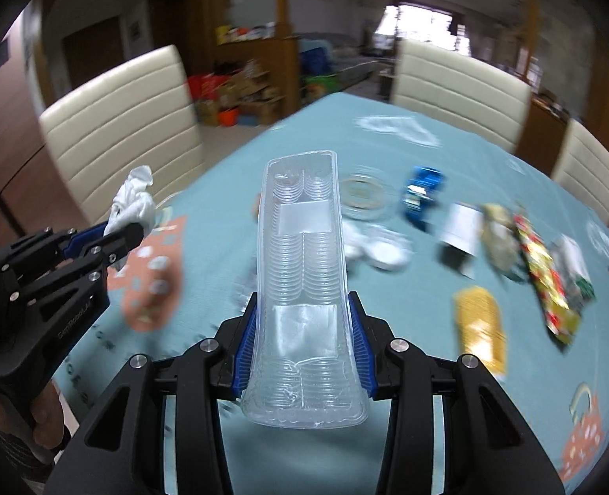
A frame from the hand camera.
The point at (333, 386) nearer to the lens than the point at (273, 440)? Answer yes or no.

yes

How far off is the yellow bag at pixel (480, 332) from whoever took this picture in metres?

around 0.144 m

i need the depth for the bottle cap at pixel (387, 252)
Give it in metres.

around 0.220 m

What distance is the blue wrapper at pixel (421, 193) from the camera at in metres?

around 0.241 m

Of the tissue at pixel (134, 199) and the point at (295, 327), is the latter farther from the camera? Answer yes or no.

no

